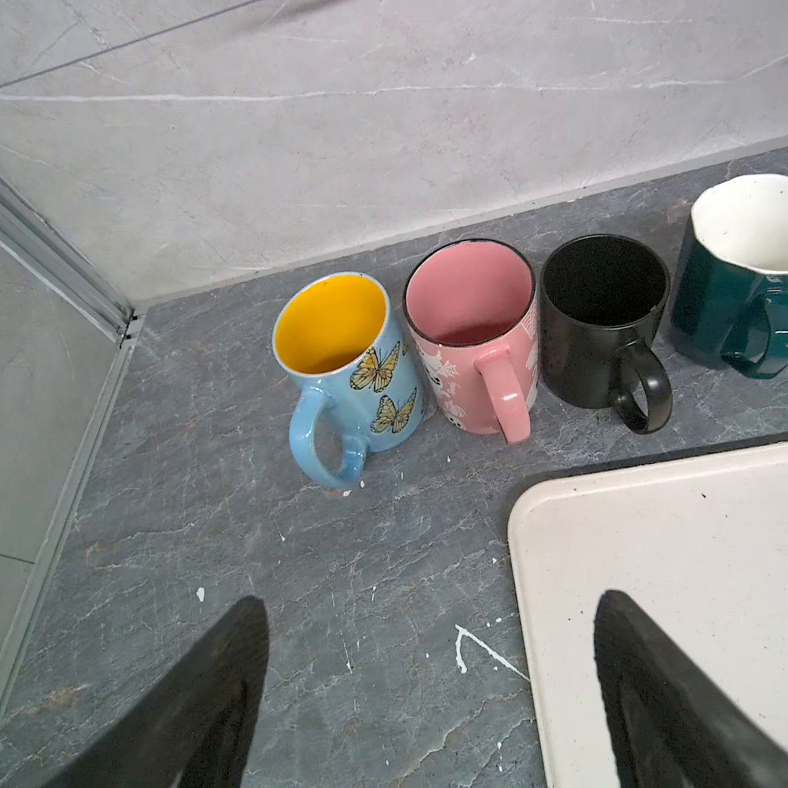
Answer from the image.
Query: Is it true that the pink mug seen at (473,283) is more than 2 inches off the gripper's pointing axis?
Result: Nope.
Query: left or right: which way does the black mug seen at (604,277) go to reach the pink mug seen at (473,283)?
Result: Left.
